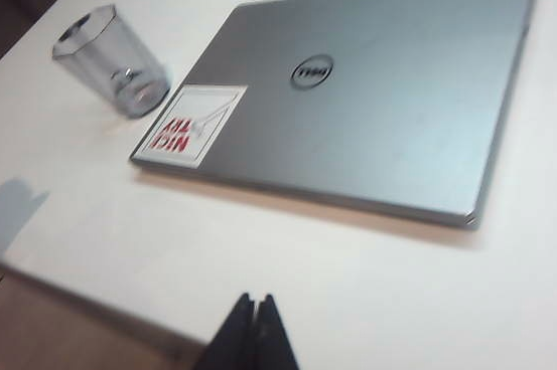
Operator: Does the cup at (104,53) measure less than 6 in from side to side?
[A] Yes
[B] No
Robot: [A] Yes
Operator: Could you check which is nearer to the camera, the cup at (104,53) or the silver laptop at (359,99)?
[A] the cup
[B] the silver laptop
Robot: [B] the silver laptop
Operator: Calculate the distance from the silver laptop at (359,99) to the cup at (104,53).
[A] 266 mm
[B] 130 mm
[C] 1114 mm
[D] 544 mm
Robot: [A] 266 mm
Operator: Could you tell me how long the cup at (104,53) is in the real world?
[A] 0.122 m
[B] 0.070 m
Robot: [A] 0.122 m
